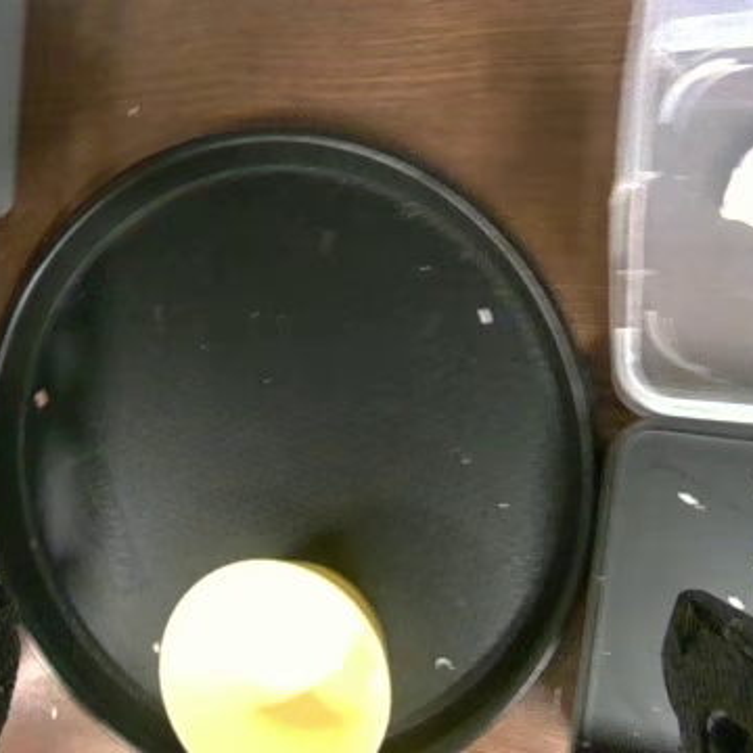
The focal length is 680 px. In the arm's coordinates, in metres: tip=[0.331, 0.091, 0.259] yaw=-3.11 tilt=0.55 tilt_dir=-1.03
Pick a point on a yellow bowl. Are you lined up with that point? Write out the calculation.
Yellow bowl: pixel (270, 668)
Where the gripper would land: (486, 463)
Offset right in the image: about -0.119 m
Offset up in the image: about -0.116 m
Image right, in the arm's axes = (cos(yaw), sin(yaw)) = (cos(-3.11), sin(-3.11)) = (-1.000, -0.032)
Image up, in the arm's axes = (-sin(yaw), cos(yaw)) = (0.032, -1.000)
Move = offset right * image right + offset up * image up = -0.119 * (-1.000, -0.032) + (-0.116) * (0.032, -1.000) = (0.115, 0.120) m
New position = tip + move = (0.331, 0.091) + (0.115, 0.120) = (0.446, 0.211) m
Distance to move = sqrt(0.115^2 + 0.120^2) = 0.166 m
Lined up (within 0.02 m)? 0.166 >= 0.02, so no
